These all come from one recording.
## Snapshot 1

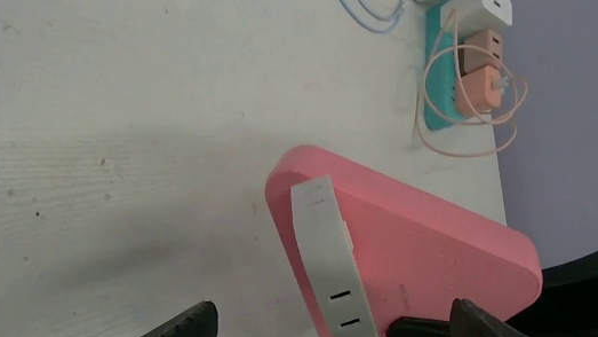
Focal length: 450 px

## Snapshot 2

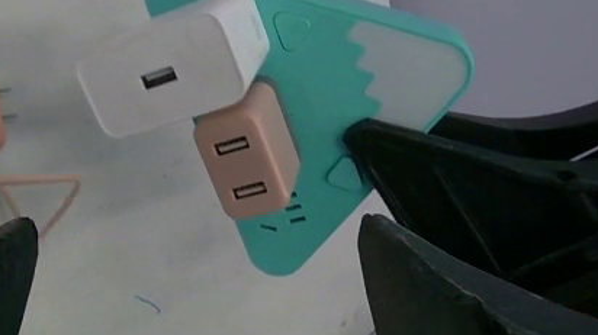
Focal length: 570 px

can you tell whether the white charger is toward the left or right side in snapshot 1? right
